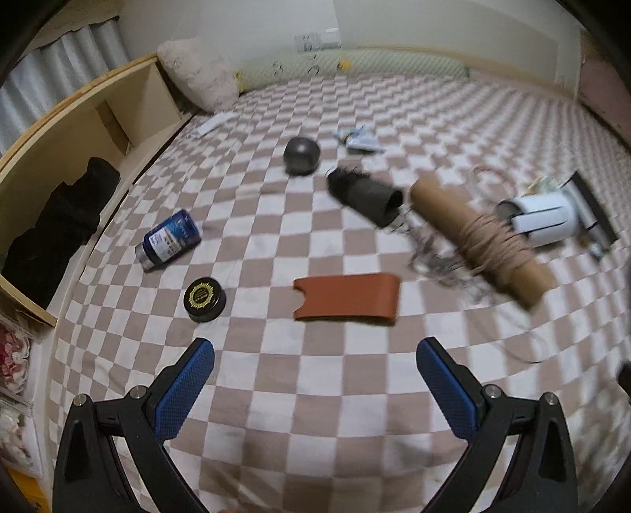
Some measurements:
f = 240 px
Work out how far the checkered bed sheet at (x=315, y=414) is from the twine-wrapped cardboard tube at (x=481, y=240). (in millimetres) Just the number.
226
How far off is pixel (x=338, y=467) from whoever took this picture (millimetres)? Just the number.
148
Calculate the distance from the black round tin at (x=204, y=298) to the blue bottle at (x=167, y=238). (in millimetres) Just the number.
103
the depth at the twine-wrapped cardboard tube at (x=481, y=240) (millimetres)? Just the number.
199
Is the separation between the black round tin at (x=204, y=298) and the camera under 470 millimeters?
yes
